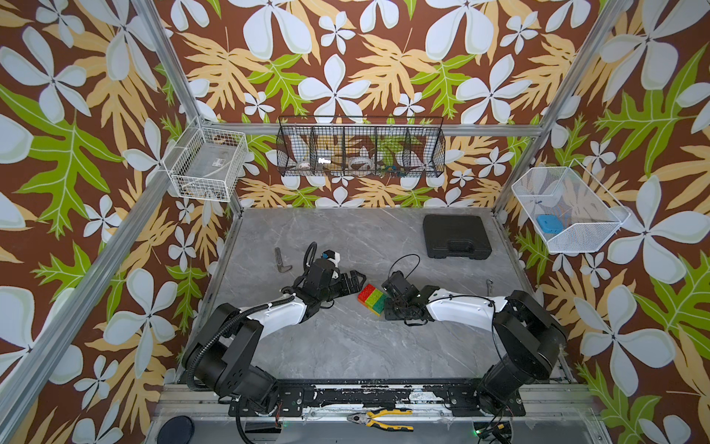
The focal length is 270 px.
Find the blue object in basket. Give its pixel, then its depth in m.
(550, 224), 0.818 m
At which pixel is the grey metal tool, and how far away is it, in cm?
(281, 268), 102.6 cm
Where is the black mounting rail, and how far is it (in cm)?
(448, 397), 76.6 cm
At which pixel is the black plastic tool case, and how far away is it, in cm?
(470, 238), 104.8 cm
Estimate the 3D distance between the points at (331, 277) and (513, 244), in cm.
85.8
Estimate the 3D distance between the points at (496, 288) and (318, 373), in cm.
69.0
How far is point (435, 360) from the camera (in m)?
0.83
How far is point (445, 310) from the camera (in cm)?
60.0
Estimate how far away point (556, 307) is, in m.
0.90
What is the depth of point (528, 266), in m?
1.06
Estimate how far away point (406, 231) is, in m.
1.15
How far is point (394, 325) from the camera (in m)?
0.90
